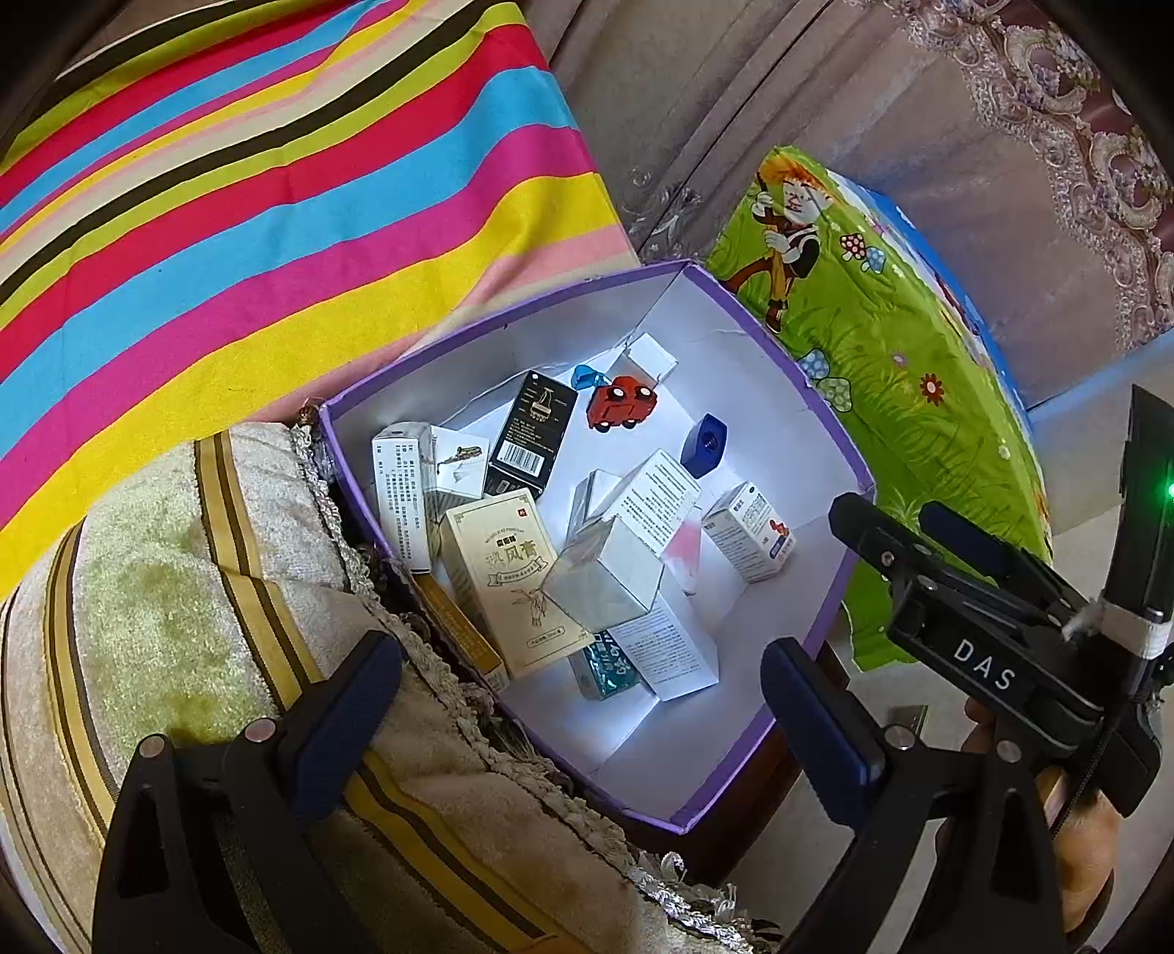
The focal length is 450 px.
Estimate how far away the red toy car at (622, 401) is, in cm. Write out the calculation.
Actual size ~ 4.9 cm
Edges: (603, 432), (636, 380)
Apparent size = sqrt((636 - 603)**2 + (432 - 380)**2) = 62 px
Distance from the camera = focal length * actual size / apparent size = 450 * 4.9 / 62 = 35.6 cm
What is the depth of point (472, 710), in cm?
11.8
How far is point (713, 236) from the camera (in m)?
0.84
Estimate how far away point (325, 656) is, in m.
0.09
